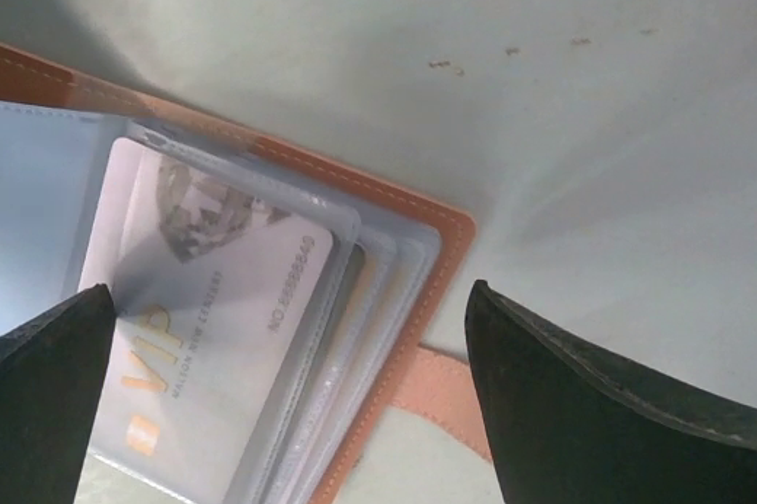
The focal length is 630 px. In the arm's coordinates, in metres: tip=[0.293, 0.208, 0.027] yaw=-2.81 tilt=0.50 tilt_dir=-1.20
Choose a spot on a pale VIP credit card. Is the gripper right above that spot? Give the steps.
Pale VIP credit card: at (208, 258)
Where the gripper would land: (287, 300)
Offset right in the picture ≈ -0.018 m
Offset up in the picture ≈ 0.009 m
Picture right, in the arm's axes = (cos(yaw), sin(yaw)) = (cos(-2.81), sin(-2.81)) = (-0.946, -0.326)
Picture up, in the arm's axes = (-sin(yaw), cos(yaw)) = (0.326, -0.946)
Move = offset right × picture right + offset up × picture up = -0.018 × (-0.946, -0.326) + 0.009 × (0.326, -0.946) = (0.020, -0.003) m
New position = tip + move = (0.293, 0.208) + (0.020, -0.003) = (0.313, 0.205) m
Distance to move = √(0.020² + (-0.003)²) = 0.02022 m
Lined up (within 0.02 m)? 0.02022 ≥ 0.02, so no
